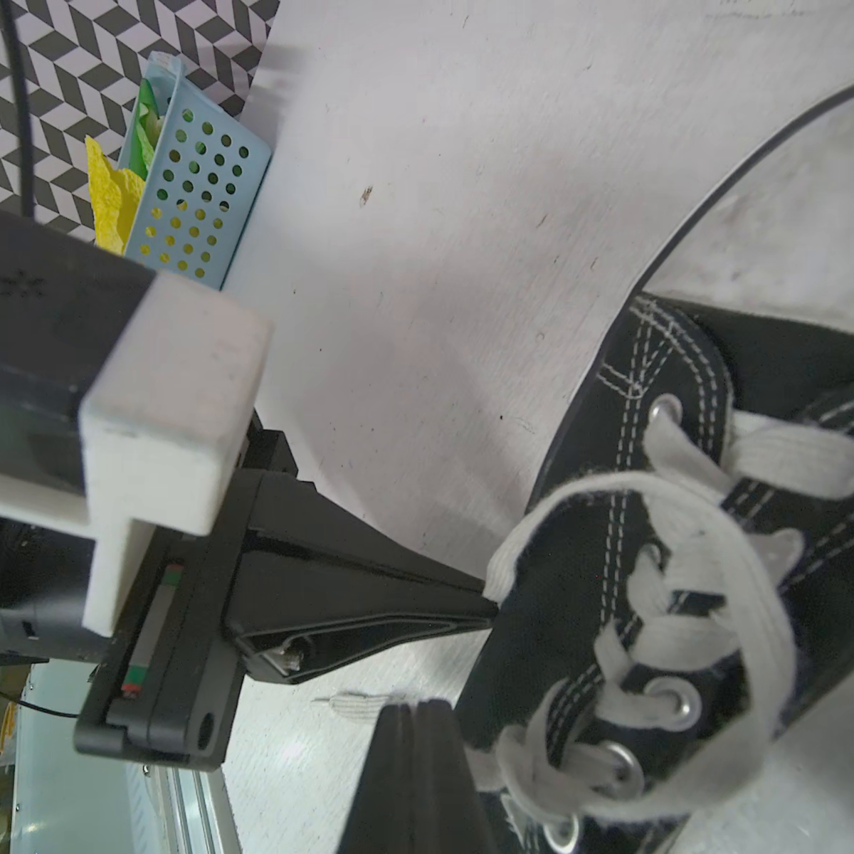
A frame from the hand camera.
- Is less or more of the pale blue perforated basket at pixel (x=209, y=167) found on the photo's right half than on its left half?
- Less.
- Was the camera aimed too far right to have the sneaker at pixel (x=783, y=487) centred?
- No.
